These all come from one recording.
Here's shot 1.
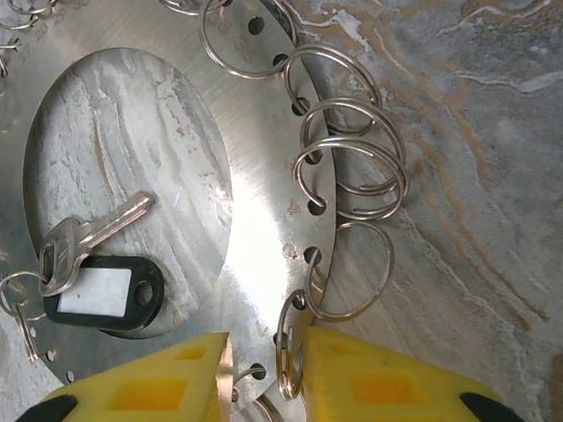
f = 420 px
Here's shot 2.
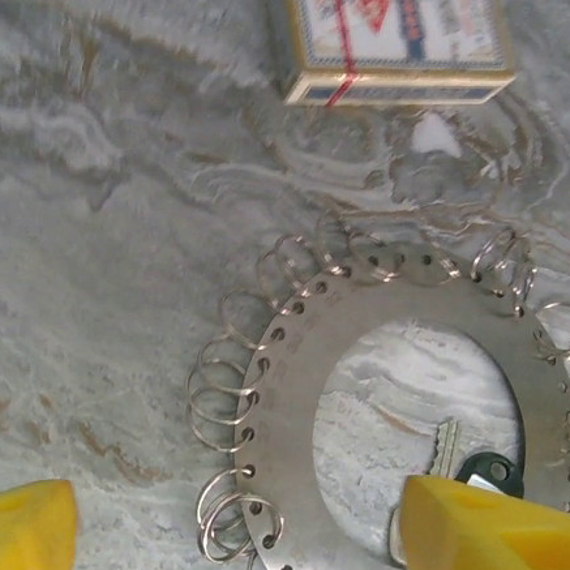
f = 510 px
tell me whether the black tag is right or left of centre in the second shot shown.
Right.
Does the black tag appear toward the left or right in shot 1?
Left.
